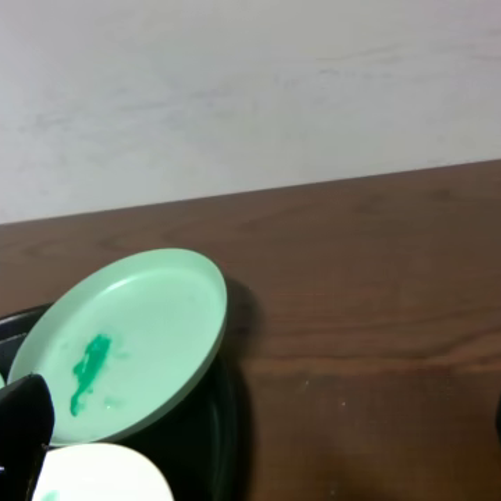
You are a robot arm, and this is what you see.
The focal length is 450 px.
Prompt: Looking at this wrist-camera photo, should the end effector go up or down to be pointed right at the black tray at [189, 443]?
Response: down

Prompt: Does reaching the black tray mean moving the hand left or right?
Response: left

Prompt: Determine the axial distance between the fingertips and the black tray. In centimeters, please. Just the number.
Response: 13.5

